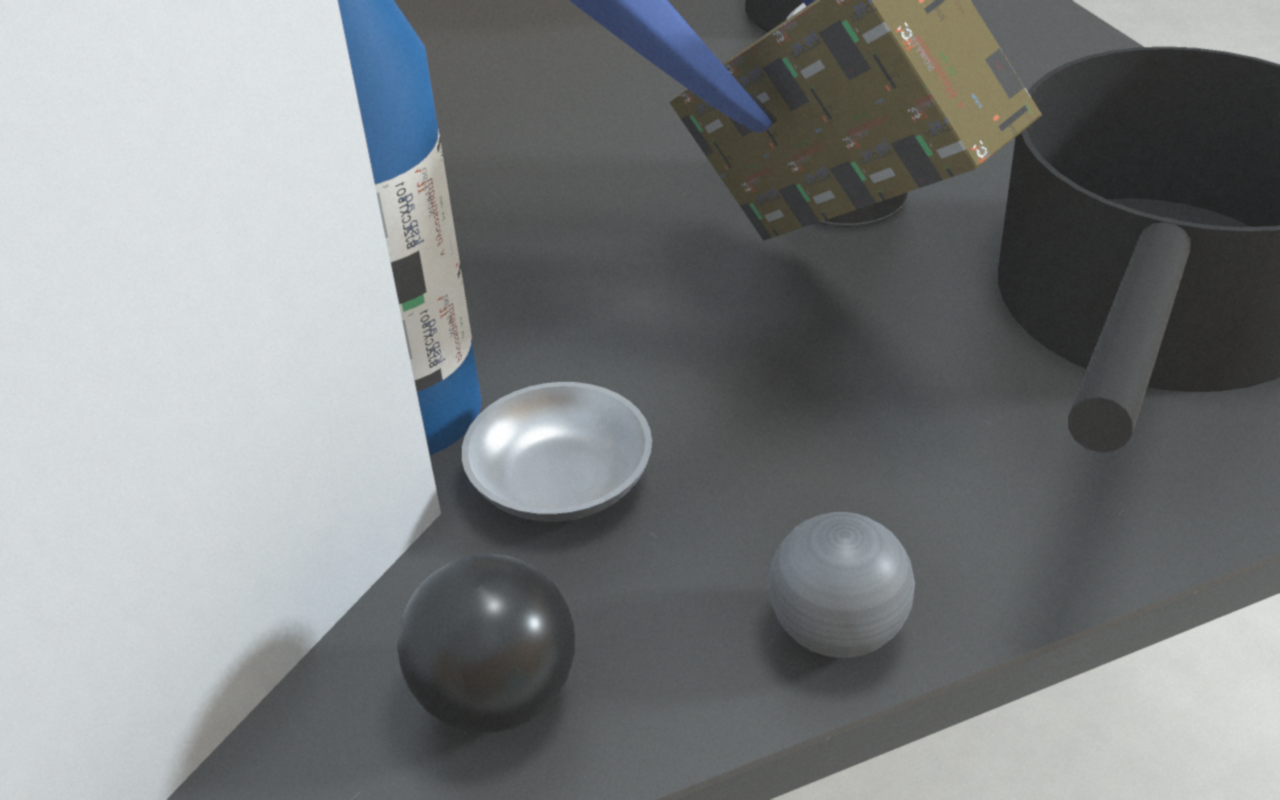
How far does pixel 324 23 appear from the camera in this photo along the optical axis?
0.443 metres

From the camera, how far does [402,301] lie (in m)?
0.576

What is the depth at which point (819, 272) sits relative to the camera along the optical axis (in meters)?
0.731

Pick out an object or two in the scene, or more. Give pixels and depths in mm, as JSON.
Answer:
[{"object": "box", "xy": [860, 108], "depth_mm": 551}, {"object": "pot", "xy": [1165, 164], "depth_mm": 748}]

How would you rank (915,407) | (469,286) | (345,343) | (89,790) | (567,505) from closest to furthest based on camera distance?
1. (89,790)
2. (345,343)
3. (567,505)
4. (915,407)
5. (469,286)

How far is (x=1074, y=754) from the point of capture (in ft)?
4.506

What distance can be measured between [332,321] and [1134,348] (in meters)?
0.294

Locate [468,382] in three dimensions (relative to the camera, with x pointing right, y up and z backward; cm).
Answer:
(-8.1, 0.8, -63.6)

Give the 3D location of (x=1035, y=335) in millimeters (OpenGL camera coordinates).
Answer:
(200, 33, -680)

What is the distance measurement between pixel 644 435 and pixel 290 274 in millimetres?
196

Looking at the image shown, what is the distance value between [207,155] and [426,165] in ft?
0.472

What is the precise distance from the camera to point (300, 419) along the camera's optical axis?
499 mm

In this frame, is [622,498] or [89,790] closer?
[89,790]

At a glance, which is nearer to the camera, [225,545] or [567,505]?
[225,545]

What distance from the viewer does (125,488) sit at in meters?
0.433

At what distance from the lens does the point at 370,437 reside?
0.541 m

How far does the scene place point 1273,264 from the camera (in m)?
0.595

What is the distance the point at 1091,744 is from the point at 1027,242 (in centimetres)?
88.2
